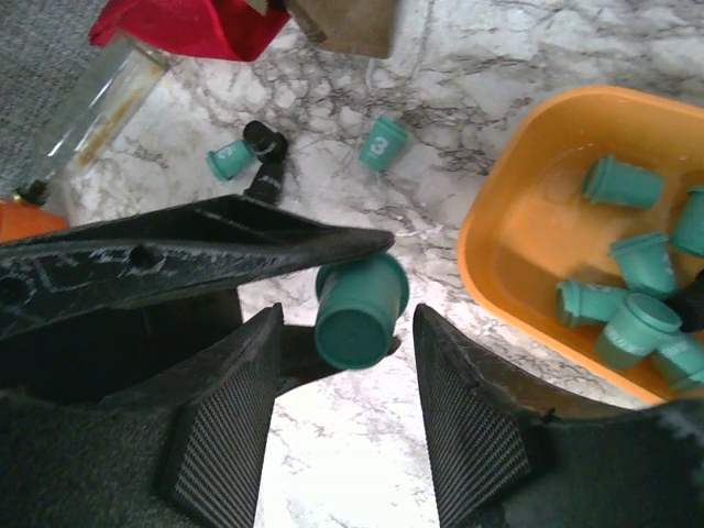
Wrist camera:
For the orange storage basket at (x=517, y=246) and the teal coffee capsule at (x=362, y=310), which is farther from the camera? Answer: The orange storage basket
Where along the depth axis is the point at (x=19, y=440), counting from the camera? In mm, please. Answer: 37 millimetres
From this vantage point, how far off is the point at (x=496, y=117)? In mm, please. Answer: 364 millimetres
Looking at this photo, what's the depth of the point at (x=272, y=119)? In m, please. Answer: 0.462 metres
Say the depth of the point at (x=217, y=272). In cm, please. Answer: 13.4 centimetres
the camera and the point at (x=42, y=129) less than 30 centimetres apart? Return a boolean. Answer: False
